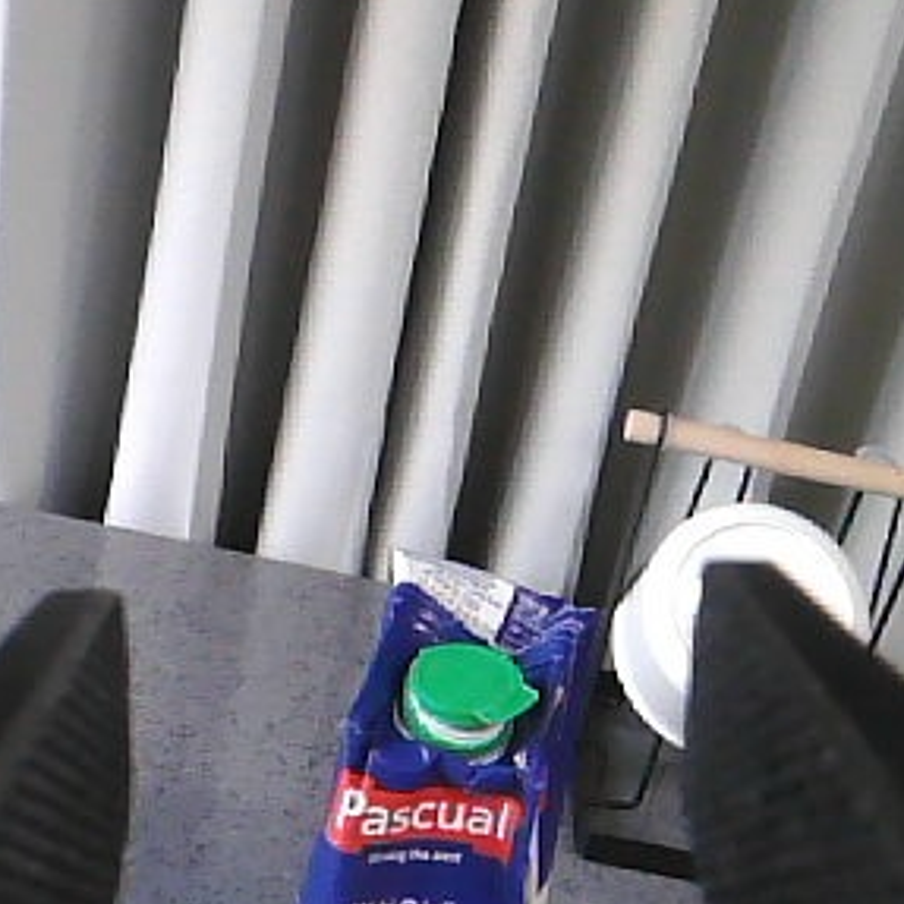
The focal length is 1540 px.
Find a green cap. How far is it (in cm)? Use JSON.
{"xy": [461, 691], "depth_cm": 40.9}
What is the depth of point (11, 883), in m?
0.086
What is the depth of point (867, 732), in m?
0.090
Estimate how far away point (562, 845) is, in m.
0.664
